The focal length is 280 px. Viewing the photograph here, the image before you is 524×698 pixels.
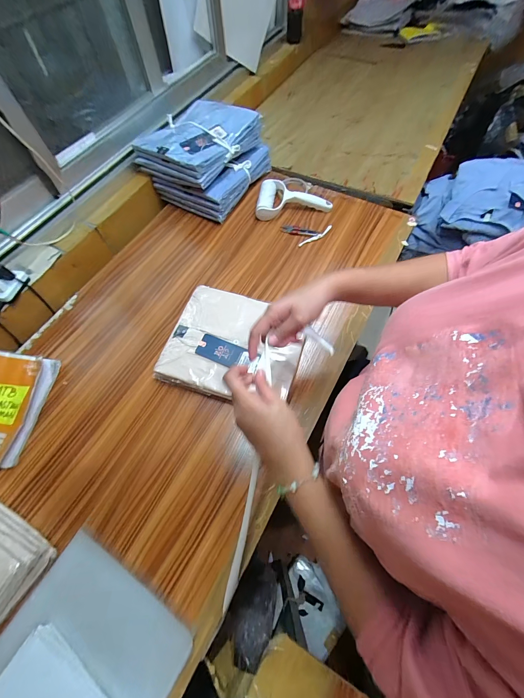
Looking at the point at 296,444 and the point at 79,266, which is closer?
the point at 296,444

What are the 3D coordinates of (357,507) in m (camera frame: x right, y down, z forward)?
(0.075, 0.124, 0.226)

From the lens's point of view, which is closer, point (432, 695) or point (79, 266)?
point (432, 695)

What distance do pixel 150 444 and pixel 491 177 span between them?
3.559 ft

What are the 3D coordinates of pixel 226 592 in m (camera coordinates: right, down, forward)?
(-0.051, 0.346, 0.411)

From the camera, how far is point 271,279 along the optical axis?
0.654 metres

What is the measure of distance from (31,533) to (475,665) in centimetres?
55.5

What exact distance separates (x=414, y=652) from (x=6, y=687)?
49.5cm

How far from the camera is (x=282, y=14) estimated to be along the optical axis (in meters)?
1.088

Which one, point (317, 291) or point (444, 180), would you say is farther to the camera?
point (444, 180)

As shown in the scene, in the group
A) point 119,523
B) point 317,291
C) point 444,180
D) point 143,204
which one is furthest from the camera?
point 444,180

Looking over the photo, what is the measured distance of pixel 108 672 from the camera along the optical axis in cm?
37.8

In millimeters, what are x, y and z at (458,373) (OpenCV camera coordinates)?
(147, 18, 215)

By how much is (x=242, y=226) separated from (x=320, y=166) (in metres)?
0.308

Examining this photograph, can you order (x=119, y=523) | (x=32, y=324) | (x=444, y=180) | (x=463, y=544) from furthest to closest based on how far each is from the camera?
(x=444, y=180), (x=32, y=324), (x=119, y=523), (x=463, y=544)

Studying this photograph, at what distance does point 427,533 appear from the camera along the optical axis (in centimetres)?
17.5

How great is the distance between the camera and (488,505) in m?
0.153

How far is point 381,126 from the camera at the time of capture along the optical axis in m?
0.889

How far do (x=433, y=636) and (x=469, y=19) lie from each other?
2.056 metres

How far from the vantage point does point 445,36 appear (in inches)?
47.06

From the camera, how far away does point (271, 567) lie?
110.8 cm

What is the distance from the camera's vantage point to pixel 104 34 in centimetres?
60.4

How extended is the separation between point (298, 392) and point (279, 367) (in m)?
0.065
